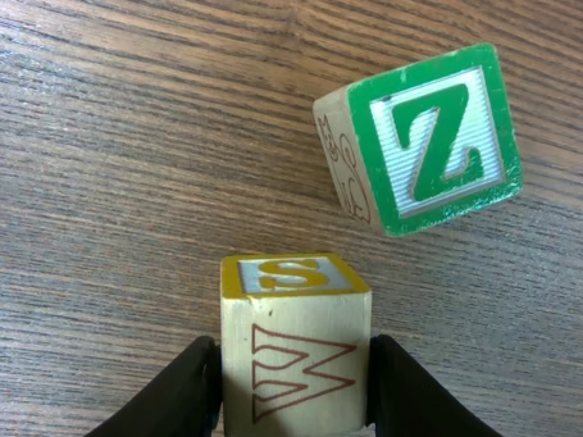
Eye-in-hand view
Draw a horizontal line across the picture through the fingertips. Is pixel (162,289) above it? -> Yes
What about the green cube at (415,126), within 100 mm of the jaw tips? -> Yes
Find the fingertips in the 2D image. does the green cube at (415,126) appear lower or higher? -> Higher
